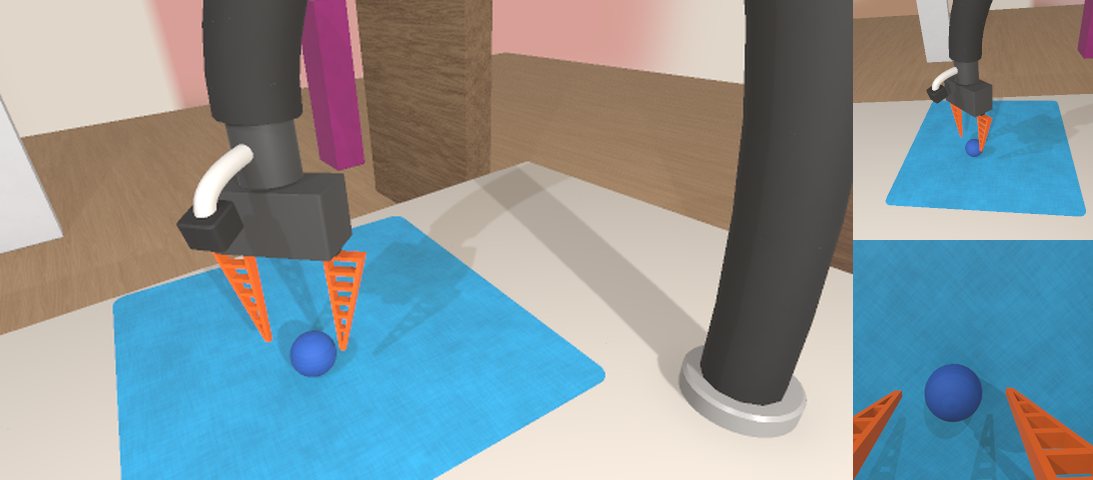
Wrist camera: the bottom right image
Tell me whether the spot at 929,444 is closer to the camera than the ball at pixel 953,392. Nope
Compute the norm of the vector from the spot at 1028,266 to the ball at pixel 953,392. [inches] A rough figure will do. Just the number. 4
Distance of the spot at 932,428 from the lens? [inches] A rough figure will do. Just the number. 8
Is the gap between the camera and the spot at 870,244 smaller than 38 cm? Yep
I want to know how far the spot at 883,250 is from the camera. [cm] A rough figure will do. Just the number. 16
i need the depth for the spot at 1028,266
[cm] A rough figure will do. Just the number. 16
